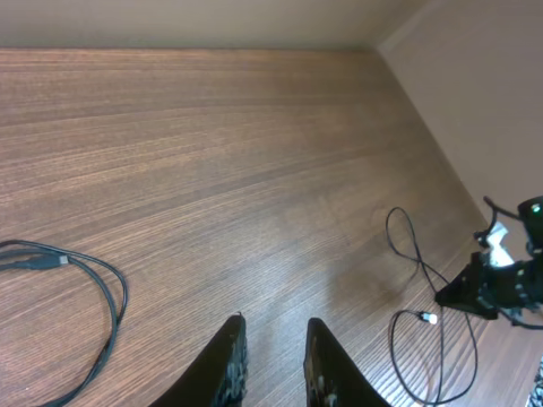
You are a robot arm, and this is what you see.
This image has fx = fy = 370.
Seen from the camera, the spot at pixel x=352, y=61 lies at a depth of 32.6 inches.
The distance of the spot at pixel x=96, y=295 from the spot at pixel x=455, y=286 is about 19.2 inches.
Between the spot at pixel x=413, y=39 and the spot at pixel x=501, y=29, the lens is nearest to the spot at pixel x=501, y=29.
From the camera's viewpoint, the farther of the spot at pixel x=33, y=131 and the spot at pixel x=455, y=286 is the spot at pixel x=455, y=286.
